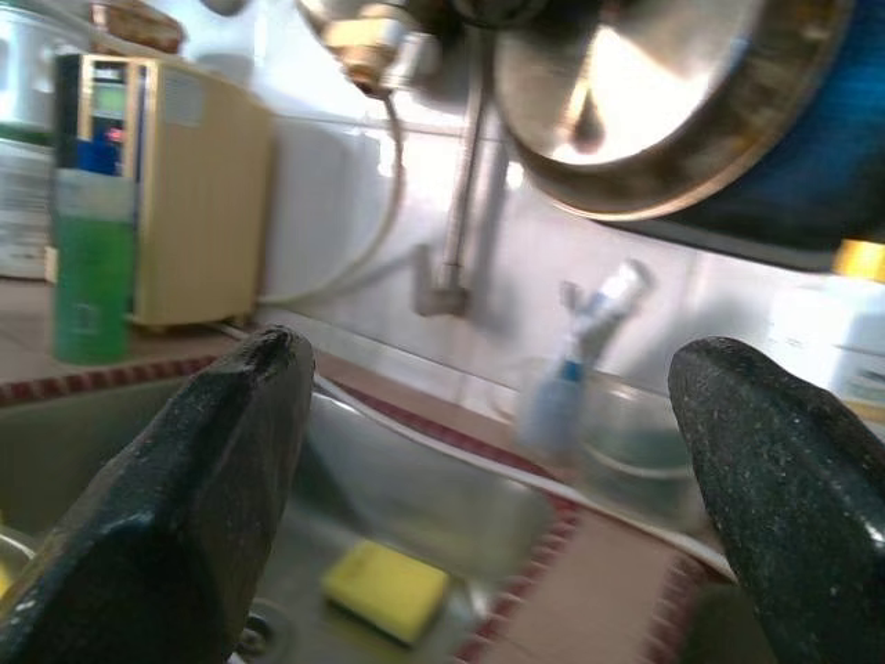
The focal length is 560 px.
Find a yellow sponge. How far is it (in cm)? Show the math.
Pixel: (392, 588)
Endpoints: (343, 559), (433, 613)
Size in the image = sqrt((433 - 343)**2 + (613 - 559)**2) = 105 px
Actual size ~ 9.7 cm
Depth = focal length * actual size / size in the image = 560 * 9.7 / 105 = 51.7 cm
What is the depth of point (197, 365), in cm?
58.0
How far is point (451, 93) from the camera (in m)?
0.572
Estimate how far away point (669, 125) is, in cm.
39.2
